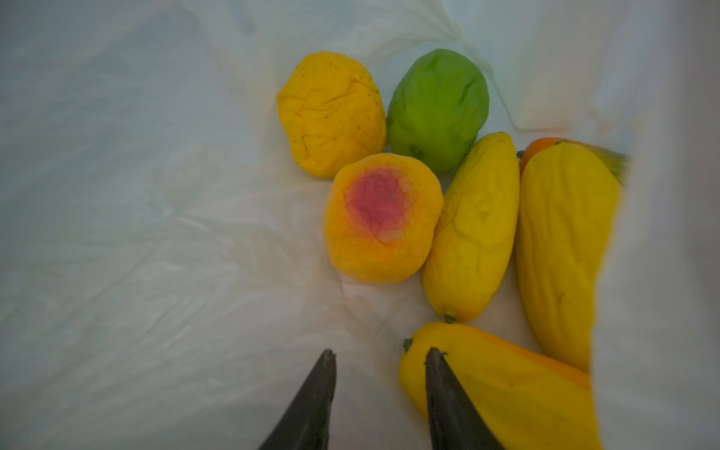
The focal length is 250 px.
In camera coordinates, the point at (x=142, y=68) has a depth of twenty-three centimetres.
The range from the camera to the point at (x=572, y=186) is thirteen centimetres.
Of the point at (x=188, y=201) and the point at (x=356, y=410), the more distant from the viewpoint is the point at (x=188, y=201).
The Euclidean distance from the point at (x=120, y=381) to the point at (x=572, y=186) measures twenty-four centimetres.
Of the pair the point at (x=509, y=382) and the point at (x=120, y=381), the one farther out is the point at (x=120, y=381).
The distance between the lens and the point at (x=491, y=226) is thirteen centimetres.
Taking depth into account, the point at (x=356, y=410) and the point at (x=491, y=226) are eleven centimetres apart.
